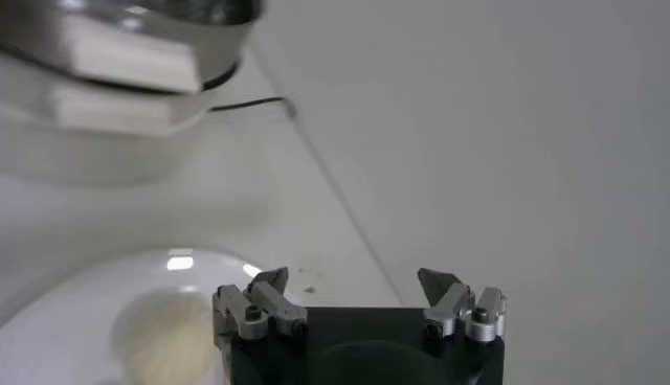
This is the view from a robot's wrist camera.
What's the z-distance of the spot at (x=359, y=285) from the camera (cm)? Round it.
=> 49 cm
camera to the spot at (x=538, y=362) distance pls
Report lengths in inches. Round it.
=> 17 in
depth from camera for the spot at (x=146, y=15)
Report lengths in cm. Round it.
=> 24 cm
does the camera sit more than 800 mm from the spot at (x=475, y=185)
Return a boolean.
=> false
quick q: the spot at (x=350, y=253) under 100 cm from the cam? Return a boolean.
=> true
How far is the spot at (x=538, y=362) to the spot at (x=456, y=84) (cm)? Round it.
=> 37 cm
